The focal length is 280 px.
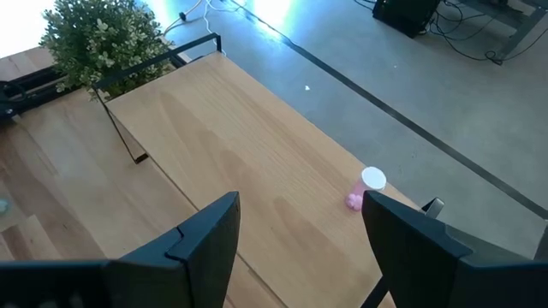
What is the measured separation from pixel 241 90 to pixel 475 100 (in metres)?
2.29

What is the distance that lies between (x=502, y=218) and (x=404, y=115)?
81.6cm

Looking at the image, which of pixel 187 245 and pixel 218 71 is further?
pixel 218 71

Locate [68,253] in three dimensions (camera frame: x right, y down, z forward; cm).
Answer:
(-30.7, 14.4, 39.8)

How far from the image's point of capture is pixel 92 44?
1.312 ft

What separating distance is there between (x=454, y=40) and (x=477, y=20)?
0.59 meters

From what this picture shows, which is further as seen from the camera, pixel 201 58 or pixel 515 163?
pixel 515 163

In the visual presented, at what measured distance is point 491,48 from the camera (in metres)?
2.54

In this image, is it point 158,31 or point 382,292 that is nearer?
point 382,292

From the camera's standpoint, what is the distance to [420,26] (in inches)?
94.51

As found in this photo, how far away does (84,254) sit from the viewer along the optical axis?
401 millimetres

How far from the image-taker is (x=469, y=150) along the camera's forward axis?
1.79m

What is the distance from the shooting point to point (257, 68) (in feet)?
6.45

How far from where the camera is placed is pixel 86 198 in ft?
1.47

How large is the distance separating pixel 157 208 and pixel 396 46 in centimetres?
245.4

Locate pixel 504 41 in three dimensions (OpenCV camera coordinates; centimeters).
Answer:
(215.6, -108.2, 263.7)

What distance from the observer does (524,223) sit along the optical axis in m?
1.52

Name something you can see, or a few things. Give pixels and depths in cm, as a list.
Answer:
- shelf (223, 145): 36.1 cm
